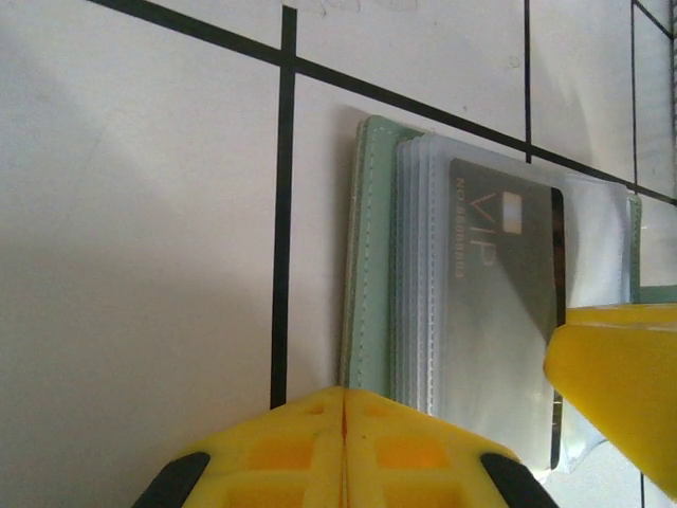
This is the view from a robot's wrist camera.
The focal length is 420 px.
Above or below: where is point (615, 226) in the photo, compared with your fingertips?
In the photo, point (615, 226) is above the fingertips.
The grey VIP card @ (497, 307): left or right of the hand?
Going by the photo, right.
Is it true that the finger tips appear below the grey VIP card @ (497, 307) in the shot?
Yes.
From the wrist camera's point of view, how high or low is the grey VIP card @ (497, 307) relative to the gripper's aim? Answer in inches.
Offset is 0.5 inches up.
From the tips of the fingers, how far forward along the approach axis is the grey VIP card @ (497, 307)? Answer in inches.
Roughly 0.9 inches ahead of the tips.
